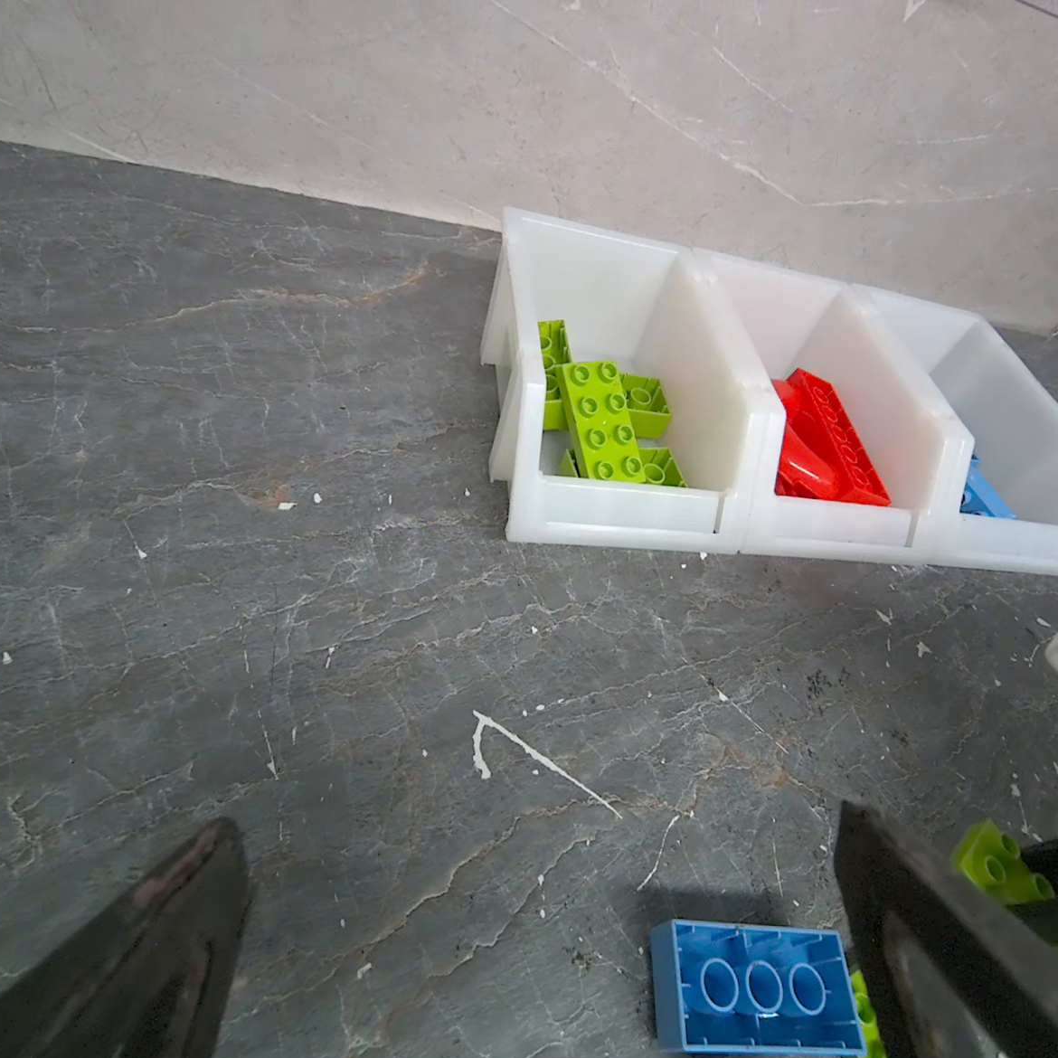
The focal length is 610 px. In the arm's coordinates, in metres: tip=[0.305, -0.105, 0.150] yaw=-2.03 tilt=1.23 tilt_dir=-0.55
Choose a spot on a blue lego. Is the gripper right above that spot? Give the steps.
Blue lego: at (753, 992)
Spot straight below the gripper: (439, 997)
Error right in the image ≈ 0.104 m
Error up in the image ≈ 0.002 m
Image right, in the arm's axes = (cos(yaw), sin(yaw)) = (cos(-2.03), sin(-2.03)) = (-0.443, -0.896)
Image up, in the arm's axes = (-sin(yaw), cos(yaw)) = (0.896, -0.443)
Move = error right × image right + error up × image up = 0.104 × (-0.443, -0.896) + 0.002 × (0.896, -0.443) = (-0.044, -0.094) m
New position = tip + move = (0.305, -0.105) + (-0.044, -0.094) = (0.261, -0.199) m
Distance to move = √((-0.044)² + (-0.094)²) = 0.104 m
Lined up (within 0.02 m)? 0.104 ≥ 0.02, so no
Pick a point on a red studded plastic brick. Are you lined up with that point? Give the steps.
Red studded plastic brick: at (819, 427)
Spot straight below the gripper: (439, 997)
Error right in the image ≈ 0.189 m
Error up in the image ≈ 0.255 m
Image right, in the arm's axes = (cos(yaw), sin(yaw)) = (cos(-2.03), sin(-2.03)) = (-0.443, -0.896)
Image up, in the arm's axes = (-sin(yaw), cos(yaw)) = (0.896, -0.443)
Move = error right × image right + error up × image up = 0.189 × (-0.443, -0.896) + 0.255 × (0.896, -0.443) = (0.145, -0.282) m
New position = tip + move = (0.305, -0.105) + (0.145, -0.282) = (0.450, -0.387) m
Distance to move = √(0.145² + (-0.282)²) = 0.317 m
Lined up (within 0.02 m)? 0.317 ≥ 0.02, so no
